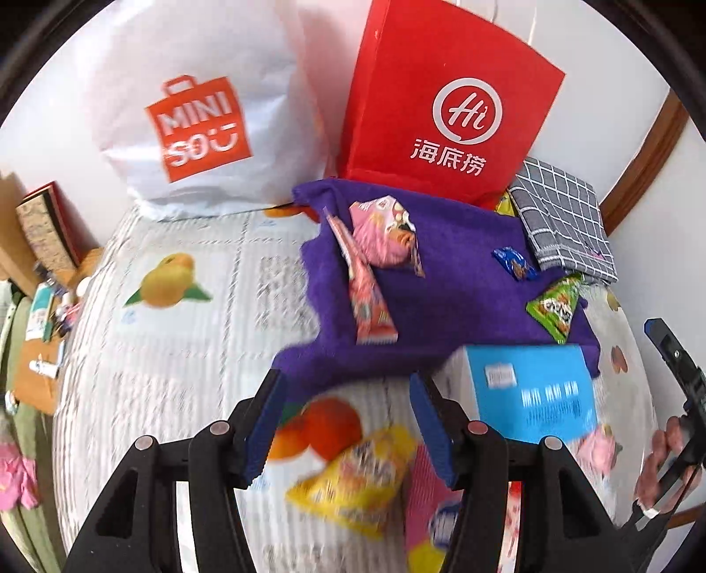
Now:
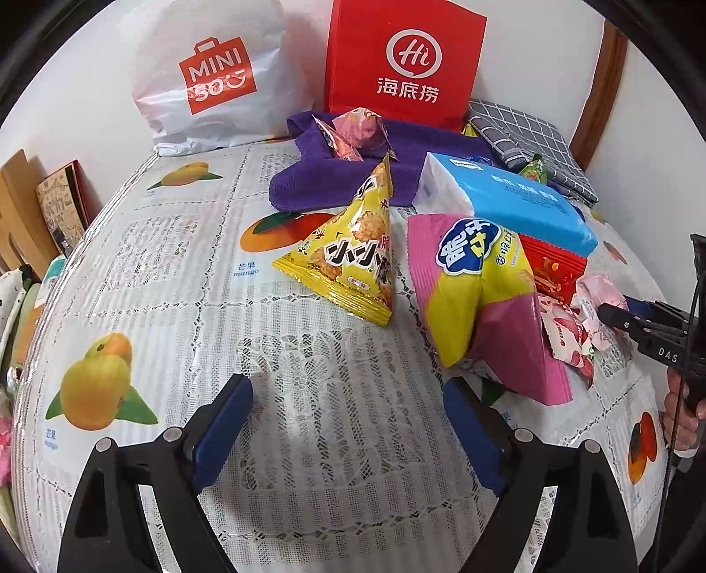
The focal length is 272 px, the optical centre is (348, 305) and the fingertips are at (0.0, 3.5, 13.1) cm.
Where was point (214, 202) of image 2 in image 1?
[205, 358]
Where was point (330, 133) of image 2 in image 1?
[346, 248]
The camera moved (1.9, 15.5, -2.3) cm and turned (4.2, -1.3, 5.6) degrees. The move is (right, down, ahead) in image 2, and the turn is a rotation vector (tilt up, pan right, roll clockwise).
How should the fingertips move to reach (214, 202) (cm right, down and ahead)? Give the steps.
Match in image 1: (205, 358)
Lens distortion: too large to triangulate
Estimated depth ≈ 20.5 cm
Right of the camera ≈ -11.7 cm
Down from the camera ≈ -9.0 cm
Offset = (right, down, depth) - fingertips = (-11.7, -9.0, 20.5) - (0.0, 3.5, 13.1) = (-11.7, -12.5, 7.4) cm
If I closed now, would that point be between the fingertips? no
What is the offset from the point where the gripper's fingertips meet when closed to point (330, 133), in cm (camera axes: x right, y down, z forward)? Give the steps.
Match in image 1: (346, 248)
Lens distortion: too large to triangulate
Estimated depth ≈ 24.8 cm
Right of the camera ≈ -1.9 cm
Down from the camera ≈ -18.4 cm
Offset = (right, down, depth) - fingertips = (-1.9, -18.4, 24.8) - (0.0, 3.5, 13.1) = (-1.9, -21.9, 11.7) cm
If I closed now, would that point be between the fingertips? no
